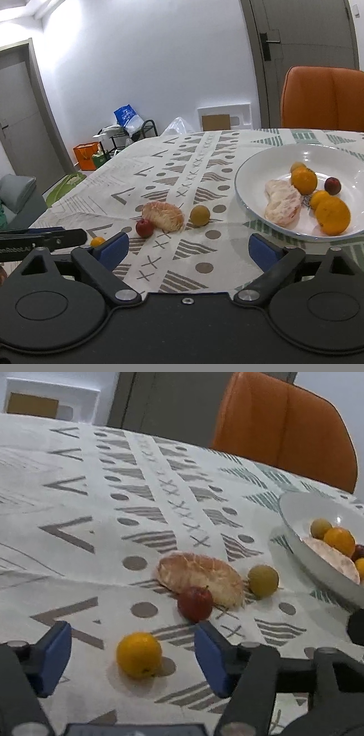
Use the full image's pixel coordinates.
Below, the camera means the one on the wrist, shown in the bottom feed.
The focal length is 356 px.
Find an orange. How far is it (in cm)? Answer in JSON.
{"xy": [139, 654], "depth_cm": 18.2}
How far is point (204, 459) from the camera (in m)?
0.518
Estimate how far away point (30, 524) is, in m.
0.271
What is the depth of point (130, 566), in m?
0.267
